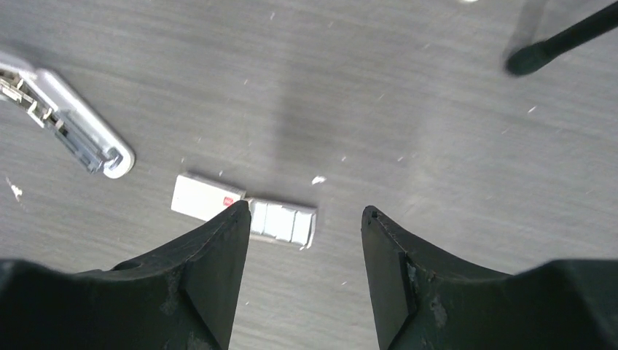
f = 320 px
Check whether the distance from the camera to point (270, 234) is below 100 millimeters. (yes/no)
no
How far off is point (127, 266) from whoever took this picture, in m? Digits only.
0.075
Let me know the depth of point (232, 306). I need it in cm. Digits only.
11.9
